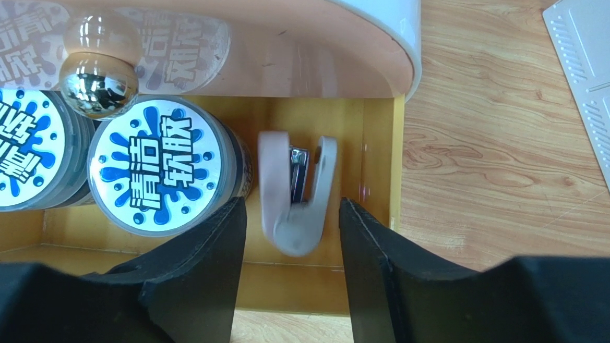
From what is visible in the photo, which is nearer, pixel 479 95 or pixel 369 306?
pixel 369 306

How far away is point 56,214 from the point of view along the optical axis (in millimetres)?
214

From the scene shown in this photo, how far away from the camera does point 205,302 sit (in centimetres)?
8.4

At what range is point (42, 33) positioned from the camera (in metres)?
0.10

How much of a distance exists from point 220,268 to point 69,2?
8.1 cm

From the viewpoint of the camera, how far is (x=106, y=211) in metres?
0.14

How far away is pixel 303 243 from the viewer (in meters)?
0.16

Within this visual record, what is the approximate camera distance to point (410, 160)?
31.4cm

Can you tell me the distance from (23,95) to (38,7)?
0.09m

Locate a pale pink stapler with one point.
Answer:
(296, 200)

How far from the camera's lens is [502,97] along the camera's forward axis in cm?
31.6

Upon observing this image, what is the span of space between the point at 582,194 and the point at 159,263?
1.215 ft

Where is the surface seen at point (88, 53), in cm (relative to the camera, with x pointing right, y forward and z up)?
(-6.7, 10.0, 3.6)

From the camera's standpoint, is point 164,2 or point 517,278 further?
point 164,2

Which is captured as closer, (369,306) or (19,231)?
(369,306)

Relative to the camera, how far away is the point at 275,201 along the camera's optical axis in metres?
0.16

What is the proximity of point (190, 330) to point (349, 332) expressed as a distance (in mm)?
271

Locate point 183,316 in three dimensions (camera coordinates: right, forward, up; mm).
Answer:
(-25, 68, -30)
